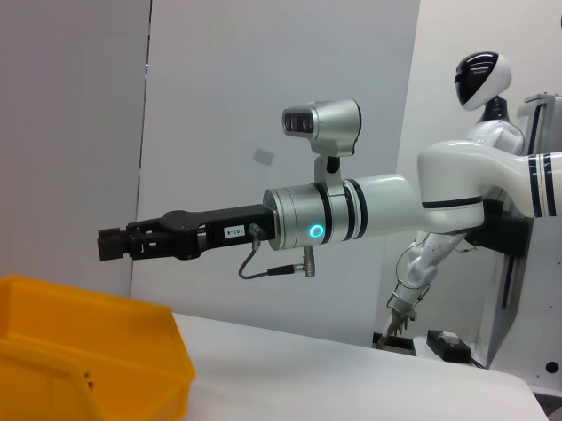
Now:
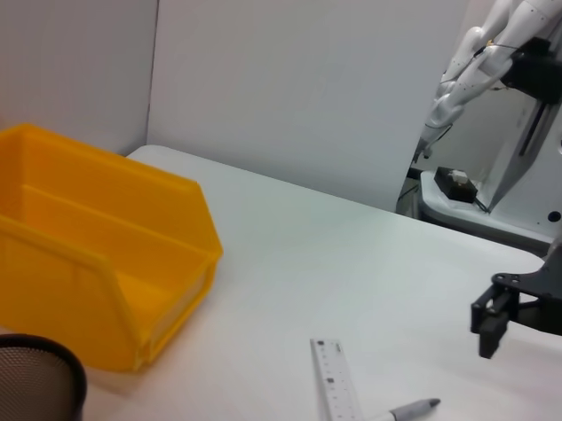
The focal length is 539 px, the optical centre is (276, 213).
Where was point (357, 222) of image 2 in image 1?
[334, 357]
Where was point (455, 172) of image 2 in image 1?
[445, 333]
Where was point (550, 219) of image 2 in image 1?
[548, 370]
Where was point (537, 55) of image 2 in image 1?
[494, 215]
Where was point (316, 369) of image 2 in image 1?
out of view
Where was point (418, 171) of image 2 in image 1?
[411, 339]
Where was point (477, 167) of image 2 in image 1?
[465, 327]
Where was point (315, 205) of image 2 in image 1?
[292, 345]
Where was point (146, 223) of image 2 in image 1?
[121, 355]
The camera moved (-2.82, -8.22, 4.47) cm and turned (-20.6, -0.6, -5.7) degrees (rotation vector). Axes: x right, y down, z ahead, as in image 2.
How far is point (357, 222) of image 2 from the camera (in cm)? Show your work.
Same point in image 1: (334, 357)
Lens distortion: small
Corrected for the turn = (334, 357) rotated by (20.6, 0.6, 5.7) degrees = (333, 165)
Parallax in y = 165 − 222 = -57 px
Pixels from centre = 165 − 213 = -48 px
Depth = (focal length × move down − pixels from centre × move ahead) / parallax = (539 × (-8.22) − (-48) × 4.47) / (-57) = (-4430.58 − (-214.56)) / (-57) = -4216.02 / (-57) = 74.0 cm
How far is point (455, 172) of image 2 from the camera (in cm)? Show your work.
Same point in image 1: (445, 333)
Lens distortion: small
Corrected for the turn = (445, 333) rotated by (20.6, 0.6, 5.7) degrees = (445, 153)
Parallax in y = 153 − 172 = -19 px
Pixels from centre = 153 − 213 = -60 px
Depth = (focal length × move down − pixels from centre × move ahead) / parallax = (539 × (-8.22) − (-60) × 4.47) / (-19) = (-4430.58 − (-268.2)) / (-19) = -4162.38 / (-19) = 219.1 cm
